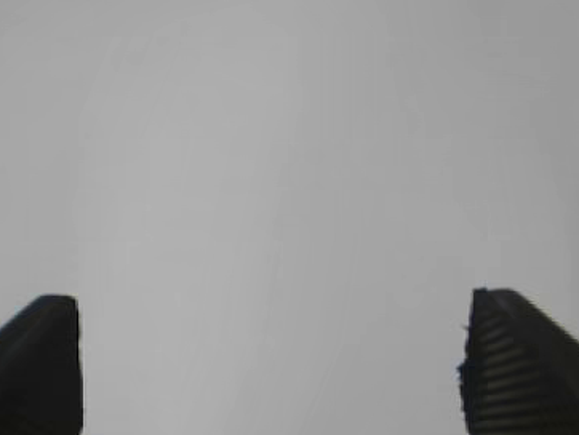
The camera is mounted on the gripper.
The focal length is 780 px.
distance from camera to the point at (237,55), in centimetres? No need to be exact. 48cm
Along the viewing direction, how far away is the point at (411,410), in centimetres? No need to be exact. 36cm
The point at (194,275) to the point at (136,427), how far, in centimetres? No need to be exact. 8cm
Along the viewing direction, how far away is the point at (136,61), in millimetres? 473mm
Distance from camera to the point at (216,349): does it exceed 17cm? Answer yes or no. Yes
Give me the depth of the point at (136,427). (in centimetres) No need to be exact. 35cm
